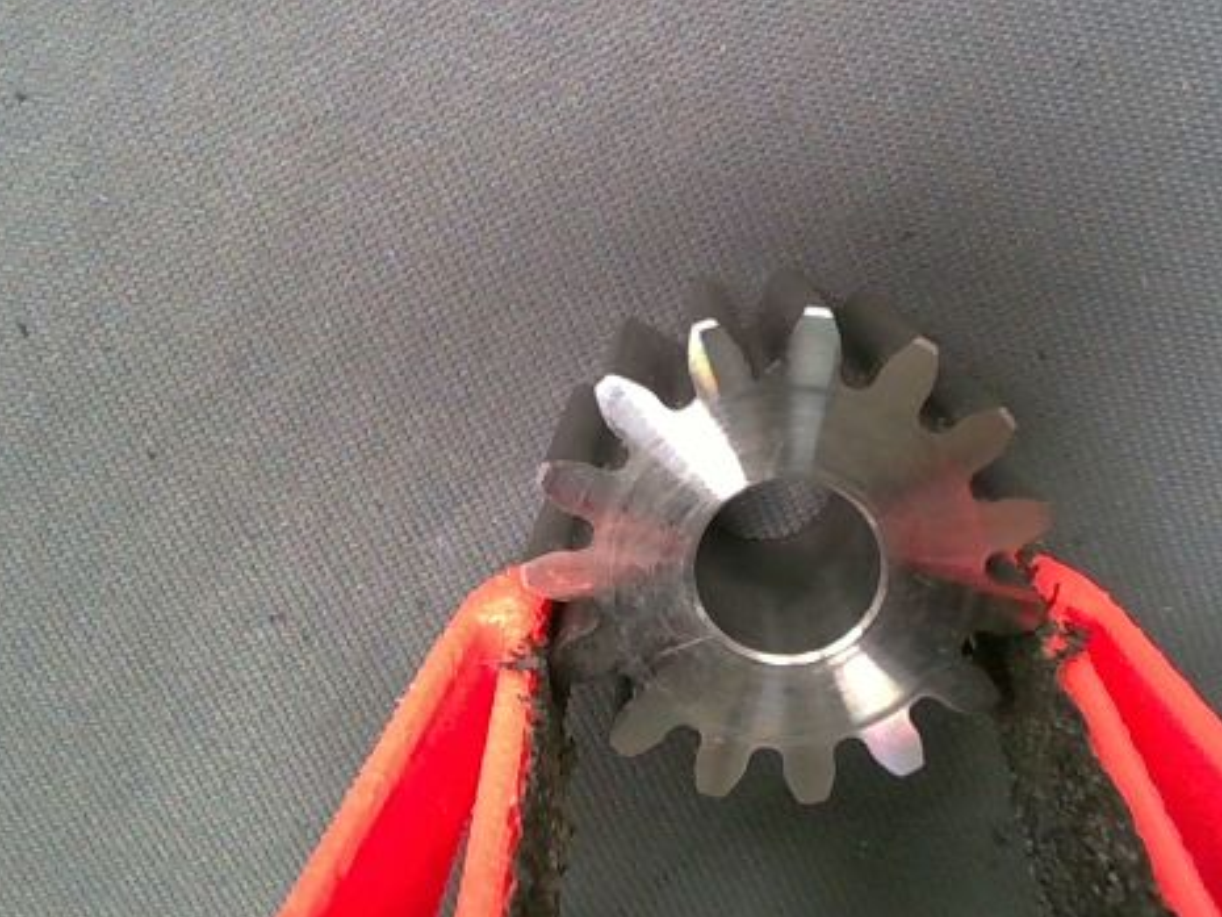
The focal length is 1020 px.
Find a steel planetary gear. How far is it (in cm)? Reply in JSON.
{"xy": [758, 637], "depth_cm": 8.2}
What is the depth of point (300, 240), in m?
0.10
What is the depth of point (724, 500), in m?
0.08
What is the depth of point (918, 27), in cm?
9.7
